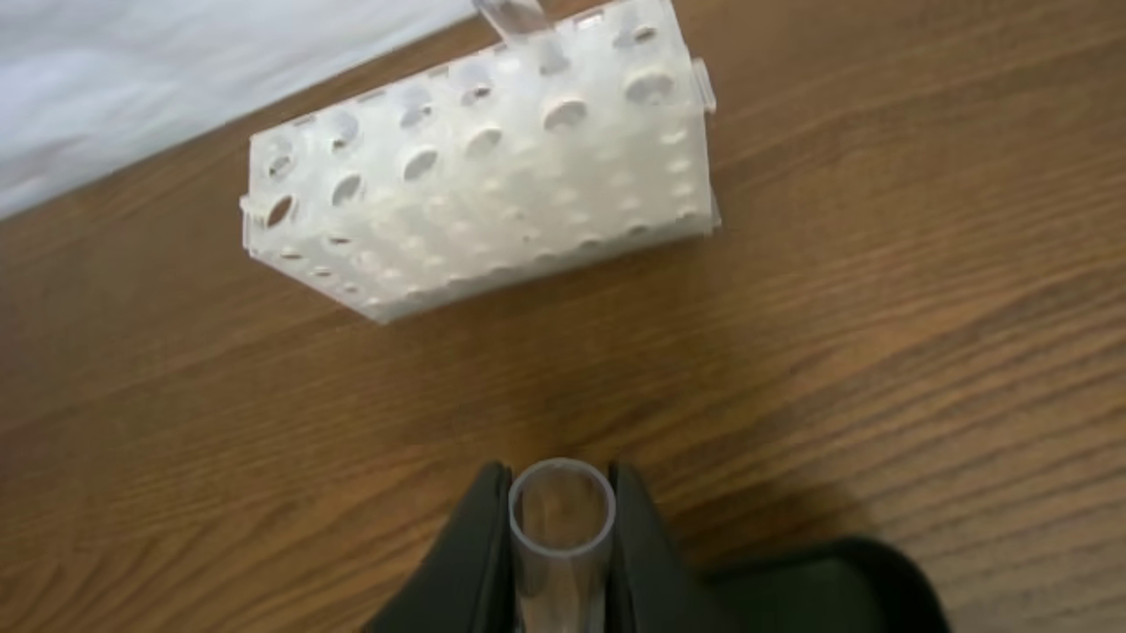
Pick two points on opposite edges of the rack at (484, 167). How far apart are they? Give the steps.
True size ≈ 10.3 cm
Edge pixels: (449, 61), (510, 282)
Size in the image = √((510 - 449)² + (282 - 61)²) = 229 px
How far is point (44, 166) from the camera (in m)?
0.399
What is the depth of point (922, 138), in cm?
25.9
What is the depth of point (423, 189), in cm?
21.4
